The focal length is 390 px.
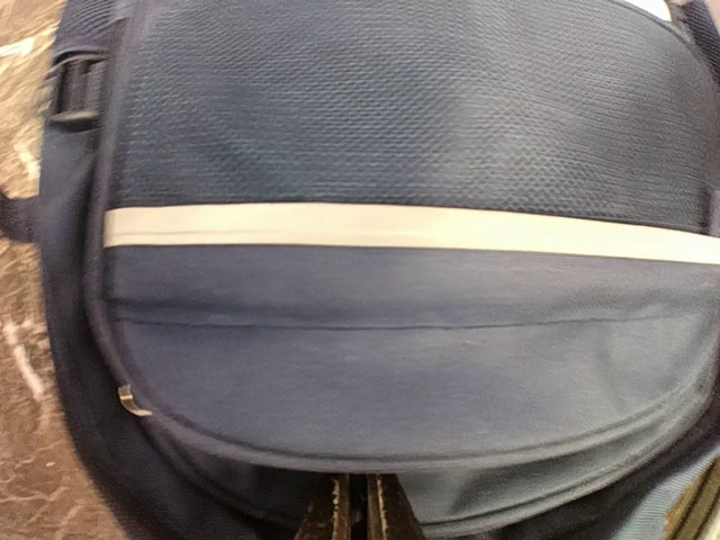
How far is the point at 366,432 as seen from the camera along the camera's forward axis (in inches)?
3.38

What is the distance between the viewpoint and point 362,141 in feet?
0.32

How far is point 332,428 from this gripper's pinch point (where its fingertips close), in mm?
20

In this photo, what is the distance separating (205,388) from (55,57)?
0.517 feet

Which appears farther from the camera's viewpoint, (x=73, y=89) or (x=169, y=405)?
(x=73, y=89)

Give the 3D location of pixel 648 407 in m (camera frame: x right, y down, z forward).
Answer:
(0.094, 0.043, 0.091)

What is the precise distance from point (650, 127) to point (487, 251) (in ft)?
0.26

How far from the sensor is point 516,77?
0.10 metres

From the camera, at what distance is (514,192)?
96 mm

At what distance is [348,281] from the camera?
9.6cm

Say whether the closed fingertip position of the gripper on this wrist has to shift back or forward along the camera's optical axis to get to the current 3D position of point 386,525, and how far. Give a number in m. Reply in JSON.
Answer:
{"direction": "back", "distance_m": 0.030}

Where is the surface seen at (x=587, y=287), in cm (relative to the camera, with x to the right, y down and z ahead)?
(7.0, 0.5, 9.9)

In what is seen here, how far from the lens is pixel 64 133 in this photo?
11.5 centimetres

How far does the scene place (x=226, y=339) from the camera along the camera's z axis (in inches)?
3.76

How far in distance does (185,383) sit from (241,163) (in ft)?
0.20

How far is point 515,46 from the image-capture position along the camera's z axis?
0.10m

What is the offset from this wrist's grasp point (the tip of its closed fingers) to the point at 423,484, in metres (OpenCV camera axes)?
(0.018, 0.004, 0.001)

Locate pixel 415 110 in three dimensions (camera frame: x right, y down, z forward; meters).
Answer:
(0.017, -0.043, 0.096)

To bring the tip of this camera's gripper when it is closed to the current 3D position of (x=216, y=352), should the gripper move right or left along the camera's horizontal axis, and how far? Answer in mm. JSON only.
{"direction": "left", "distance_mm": 37}

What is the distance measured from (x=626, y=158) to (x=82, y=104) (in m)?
0.19

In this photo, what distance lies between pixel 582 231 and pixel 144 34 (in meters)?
0.15

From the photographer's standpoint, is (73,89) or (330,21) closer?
(330,21)

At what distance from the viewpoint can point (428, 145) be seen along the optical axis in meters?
0.10

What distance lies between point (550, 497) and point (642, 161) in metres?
0.11
